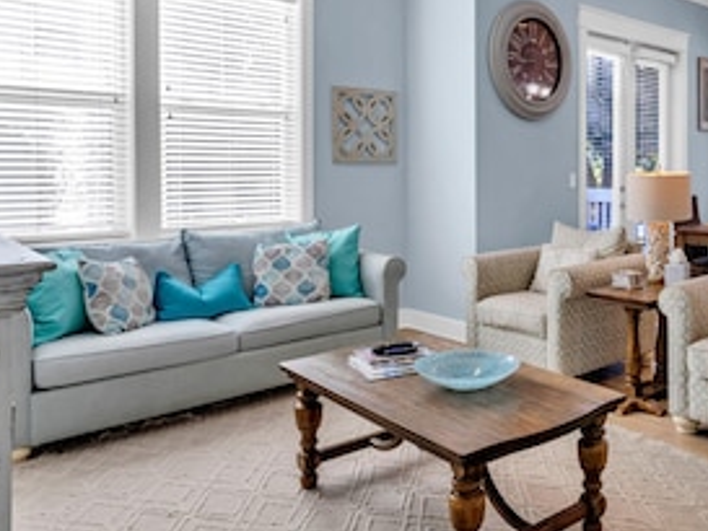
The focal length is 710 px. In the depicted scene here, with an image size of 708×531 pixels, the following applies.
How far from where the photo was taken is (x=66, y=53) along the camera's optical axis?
4159mm

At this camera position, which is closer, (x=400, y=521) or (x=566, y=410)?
(x=566, y=410)

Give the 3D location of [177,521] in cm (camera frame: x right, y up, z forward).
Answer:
(-53, -84, 277)

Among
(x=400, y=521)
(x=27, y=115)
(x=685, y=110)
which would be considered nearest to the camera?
(x=400, y=521)

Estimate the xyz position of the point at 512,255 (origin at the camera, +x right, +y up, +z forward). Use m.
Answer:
(0.99, 0.07, 4.31)

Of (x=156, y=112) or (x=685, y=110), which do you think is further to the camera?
(x=685, y=110)

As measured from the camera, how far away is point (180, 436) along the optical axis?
3.57m

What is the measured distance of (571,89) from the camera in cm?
508

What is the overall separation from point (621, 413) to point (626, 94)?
10.6ft

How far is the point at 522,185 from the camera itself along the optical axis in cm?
490

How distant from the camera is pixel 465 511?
2036mm

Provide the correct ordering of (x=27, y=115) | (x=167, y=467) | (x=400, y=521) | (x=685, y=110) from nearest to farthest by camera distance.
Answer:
(x=400, y=521) → (x=167, y=467) → (x=27, y=115) → (x=685, y=110)

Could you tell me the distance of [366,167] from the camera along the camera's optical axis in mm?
5098

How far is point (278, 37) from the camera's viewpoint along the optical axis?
4718mm

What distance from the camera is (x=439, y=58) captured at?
15.8 ft

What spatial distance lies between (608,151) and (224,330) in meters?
3.48

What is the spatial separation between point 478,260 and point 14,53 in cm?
261

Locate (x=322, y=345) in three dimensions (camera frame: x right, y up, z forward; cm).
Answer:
(-11, -40, 402)

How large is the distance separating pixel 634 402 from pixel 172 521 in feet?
6.71

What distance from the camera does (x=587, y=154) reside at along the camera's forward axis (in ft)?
17.6

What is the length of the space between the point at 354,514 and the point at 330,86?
9.90 feet

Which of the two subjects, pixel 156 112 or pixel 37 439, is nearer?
pixel 37 439

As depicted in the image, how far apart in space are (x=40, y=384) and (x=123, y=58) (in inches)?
73.3
